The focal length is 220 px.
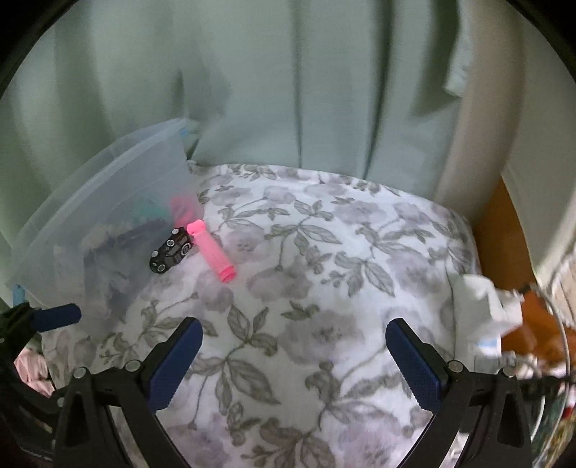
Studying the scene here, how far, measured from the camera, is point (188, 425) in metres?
0.140

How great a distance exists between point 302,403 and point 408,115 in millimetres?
350

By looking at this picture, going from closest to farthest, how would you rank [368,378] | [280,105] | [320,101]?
1. [368,378]
2. [320,101]
3. [280,105]

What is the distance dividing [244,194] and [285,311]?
23.3 centimetres

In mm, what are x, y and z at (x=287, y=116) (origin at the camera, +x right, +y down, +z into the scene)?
(-8, -231, 323)

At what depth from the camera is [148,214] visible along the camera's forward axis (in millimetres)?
231

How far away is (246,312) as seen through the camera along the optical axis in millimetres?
220

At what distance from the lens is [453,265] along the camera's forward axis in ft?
0.755

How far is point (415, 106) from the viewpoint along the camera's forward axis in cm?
20.8

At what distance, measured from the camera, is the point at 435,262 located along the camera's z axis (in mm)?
237

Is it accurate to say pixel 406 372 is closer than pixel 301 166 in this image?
Yes

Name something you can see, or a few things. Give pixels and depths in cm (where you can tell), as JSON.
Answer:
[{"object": "pale green curtain", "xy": [288, 71], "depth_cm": 26.2}, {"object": "pink foam dart", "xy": [213, 251], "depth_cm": 25.3}, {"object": "small black toy car", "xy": [170, 251], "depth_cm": 25.7}, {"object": "clear plastic container", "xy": [108, 201]}, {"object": "floral bedspread", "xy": [324, 270], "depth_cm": 24.7}]

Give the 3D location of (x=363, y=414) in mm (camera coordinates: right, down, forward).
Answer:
(60, 135, 142)

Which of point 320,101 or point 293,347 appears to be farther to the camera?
point 320,101

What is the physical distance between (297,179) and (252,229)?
0.452 feet

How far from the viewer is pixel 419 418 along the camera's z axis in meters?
0.128

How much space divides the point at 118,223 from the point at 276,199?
0.238 metres

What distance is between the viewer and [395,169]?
30.6 cm
